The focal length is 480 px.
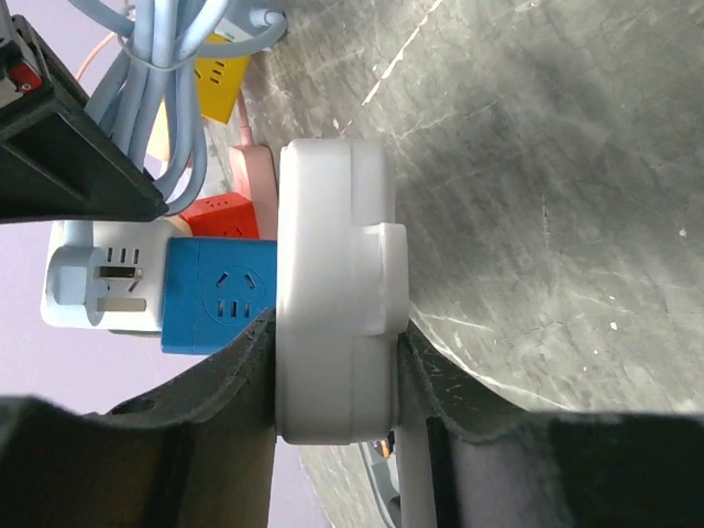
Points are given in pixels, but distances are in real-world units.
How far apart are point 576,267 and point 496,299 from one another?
0.051 metres

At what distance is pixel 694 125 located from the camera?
130mm

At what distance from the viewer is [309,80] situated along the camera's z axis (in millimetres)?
325

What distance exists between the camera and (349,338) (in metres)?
0.113

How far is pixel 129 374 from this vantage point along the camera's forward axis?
2.069ft

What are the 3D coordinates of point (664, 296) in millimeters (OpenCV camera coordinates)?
(102, 11, 152)

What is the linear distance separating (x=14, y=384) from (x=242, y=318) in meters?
0.515

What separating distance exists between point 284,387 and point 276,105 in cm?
32.1

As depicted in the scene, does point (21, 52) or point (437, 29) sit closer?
point (21, 52)

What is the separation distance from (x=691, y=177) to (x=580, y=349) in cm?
8.0

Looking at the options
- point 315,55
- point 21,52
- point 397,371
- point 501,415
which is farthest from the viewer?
point 315,55

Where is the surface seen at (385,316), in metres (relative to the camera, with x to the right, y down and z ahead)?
(0.008, 0.012, 0.112)

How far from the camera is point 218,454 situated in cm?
7.0

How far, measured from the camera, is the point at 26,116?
6.17 inches

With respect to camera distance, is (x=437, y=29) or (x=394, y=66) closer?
(x=437, y=29)

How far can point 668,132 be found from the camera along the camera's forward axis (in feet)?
0.449

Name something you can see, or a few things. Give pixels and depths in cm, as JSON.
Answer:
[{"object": "white end cap", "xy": [336, 276], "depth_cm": 11.5}]

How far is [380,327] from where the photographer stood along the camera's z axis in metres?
0.113
